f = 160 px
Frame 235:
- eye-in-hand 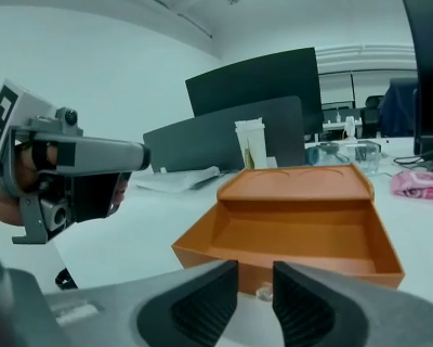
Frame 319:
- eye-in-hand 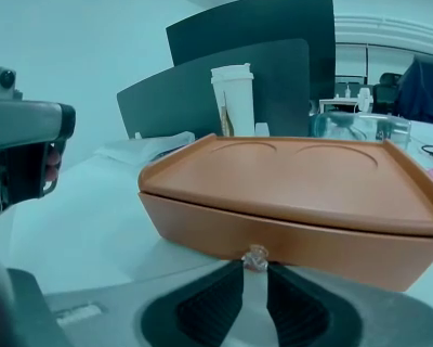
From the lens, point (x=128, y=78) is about 146.7 centimetres away.
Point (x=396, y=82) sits 105.9 centimetres from the camera.
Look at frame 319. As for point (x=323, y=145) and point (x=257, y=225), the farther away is point (x=323, y=145).
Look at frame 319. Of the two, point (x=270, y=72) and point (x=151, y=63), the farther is point (x=151, y=63).
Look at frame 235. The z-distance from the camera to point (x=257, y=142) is 46.4 centimetres.
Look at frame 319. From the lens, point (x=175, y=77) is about 49.6 centimetres away.
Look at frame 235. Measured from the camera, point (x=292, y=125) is 48.1 centimetres away.
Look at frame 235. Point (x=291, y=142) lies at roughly 50.1 centimetres from the camera.
